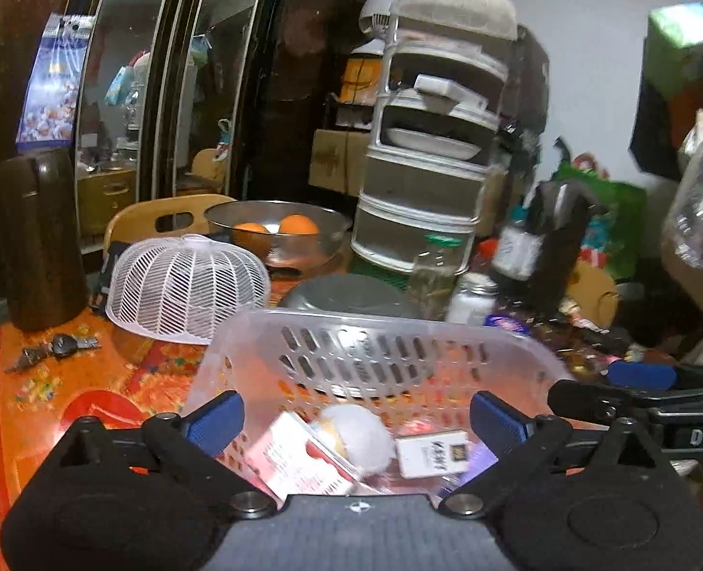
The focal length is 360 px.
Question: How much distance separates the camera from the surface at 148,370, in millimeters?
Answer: 371 millimeters.

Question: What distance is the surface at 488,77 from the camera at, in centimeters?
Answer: 51.2 centimeters.

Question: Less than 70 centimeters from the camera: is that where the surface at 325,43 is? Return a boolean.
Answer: False

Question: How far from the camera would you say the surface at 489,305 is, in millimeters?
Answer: 501 millimeters.

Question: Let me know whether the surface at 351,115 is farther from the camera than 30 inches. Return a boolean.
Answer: True

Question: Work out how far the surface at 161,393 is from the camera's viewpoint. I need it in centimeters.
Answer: 34.3 centimeters.

